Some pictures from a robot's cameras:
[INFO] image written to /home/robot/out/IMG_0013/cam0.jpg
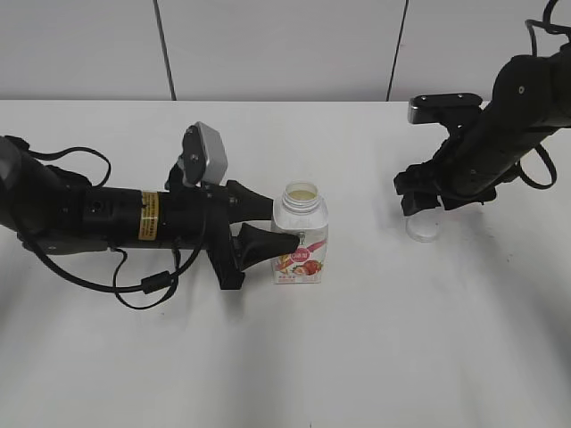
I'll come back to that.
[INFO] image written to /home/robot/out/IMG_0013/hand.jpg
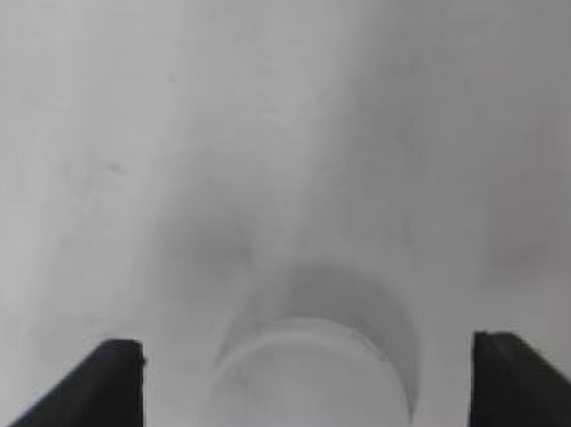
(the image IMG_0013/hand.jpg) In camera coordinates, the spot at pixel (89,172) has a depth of 14.2 cm.
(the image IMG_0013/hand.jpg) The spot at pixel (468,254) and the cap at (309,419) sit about 4.1 cm from each other.
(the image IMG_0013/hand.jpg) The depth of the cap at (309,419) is 13.8 cm.
